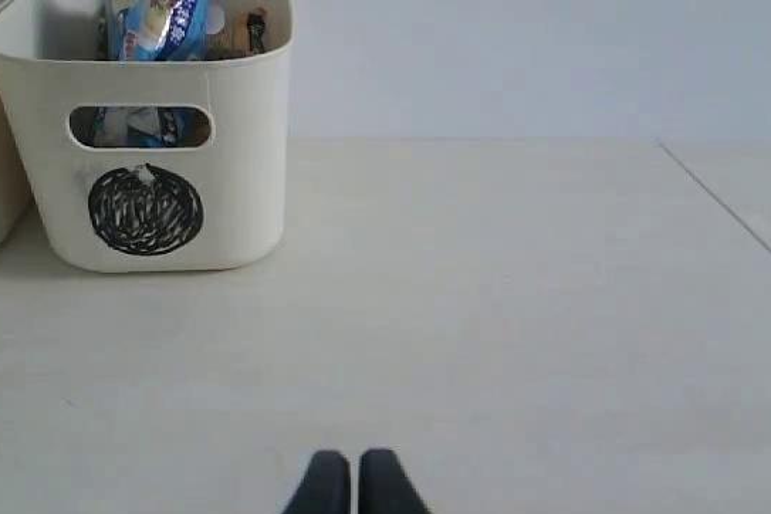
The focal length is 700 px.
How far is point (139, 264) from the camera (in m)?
0.459
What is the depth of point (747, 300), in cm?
46.6
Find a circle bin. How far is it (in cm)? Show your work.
Location: (146, 213)
Edge pixels: (16, 136), (286, 136)
Size in the image = 286 - 16 = 270 px
True size: about 15.6 cm
Depth = focal length * true size / size in the image = 700 * 15.6 / 270 = 40.4 cm
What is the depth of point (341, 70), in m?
0.622
